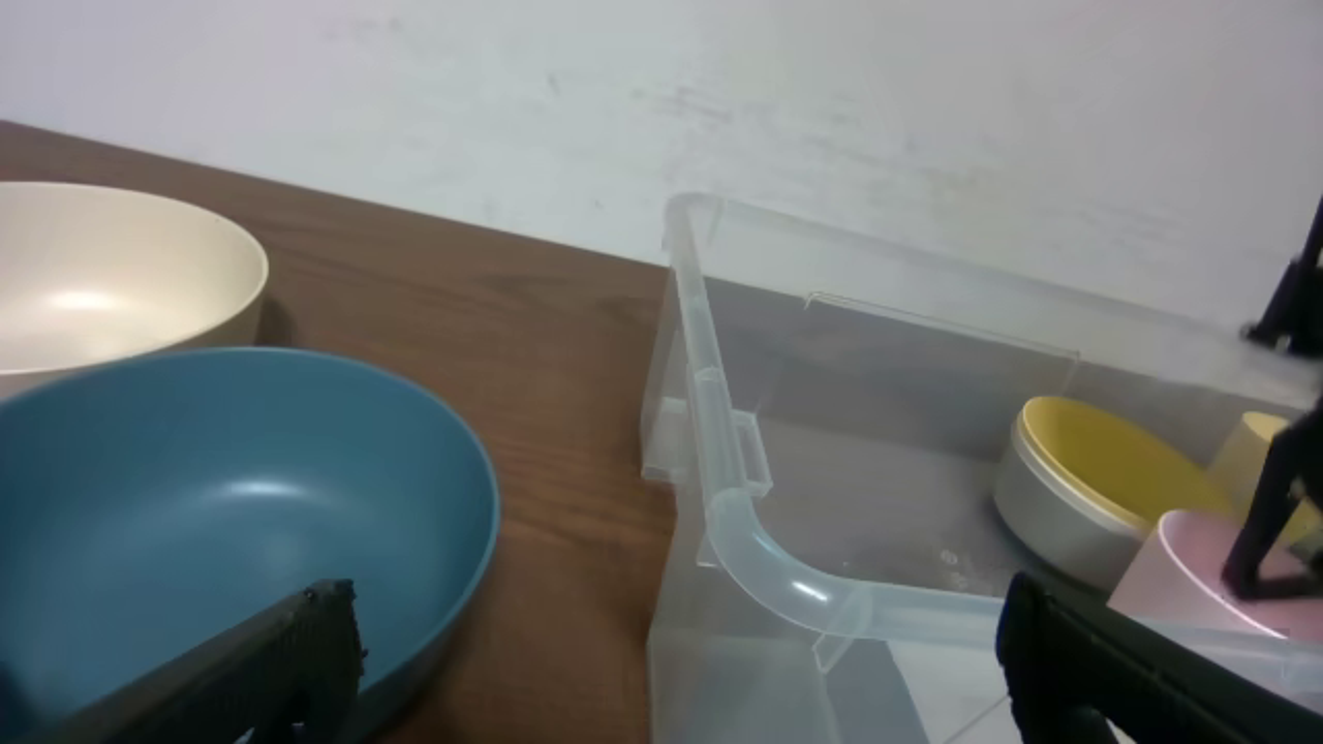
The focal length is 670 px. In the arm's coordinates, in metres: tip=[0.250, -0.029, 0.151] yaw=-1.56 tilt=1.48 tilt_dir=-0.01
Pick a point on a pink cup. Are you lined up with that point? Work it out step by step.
Pink cup: pixel (1173, 590)
Going straight down, the gripper lands: below the image
Offset right in the image ≈ 0.237 m
Offset up in the image ≈ 0.122 m
Image right, in the arm's axes = (cos(yaw), sin(yaw)) = (cos(-1.56), sin(-1.56)) = (0.011, -1.000)
Image up, in the arm's axes = (-sin(yaw), cos(yaw)) = (1.000, 0.011)
Move = offset right × image right + offset up × image up = 0.237 × (0.011, -1.000) + 0.122 × (1.000, 0.011) = (0.125, -0.236) m
Target = tip + move = (0.250, -0.029) + (0.125, -0.236) = (0.375, -0.265) m
Length of the move = √(0.125² + (-0.236)²) = 0.267 m
Lined up (within 0.02 m)? 0.267 ≥ 0.02, so no
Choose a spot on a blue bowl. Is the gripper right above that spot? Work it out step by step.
Blue bowl: pixel (228, 474)
Going straight down, the gripper lands: below the image
Offset right in the image ≈ -0.145 m
Offset up in the image ≈ 0.149 m
Image right, in the arm's axes = (cos(yaw), sin(yaw)) = (cos(-1.56), sin(-1.56)) = (0.011, -1.000)
Image up, in the arm's axes = (-sin(yaw), cos(yaw)) = (1.000, 0.011)
Move = offset right × image right + offset up × image up = -0.145 × (0.011, -1.000) + 0.149 × (1.000, 0.011) = (0.147, 0.147) m
Target = tip + move = (0.250, -0.029) + (0.147, 0.147) = (0.397, 0.118) m
Length of the move = √(0.147² + 0.147²) = 0.208 m
Lined up (within 0.02 m)? 0.208 ≥ 0.02, so no
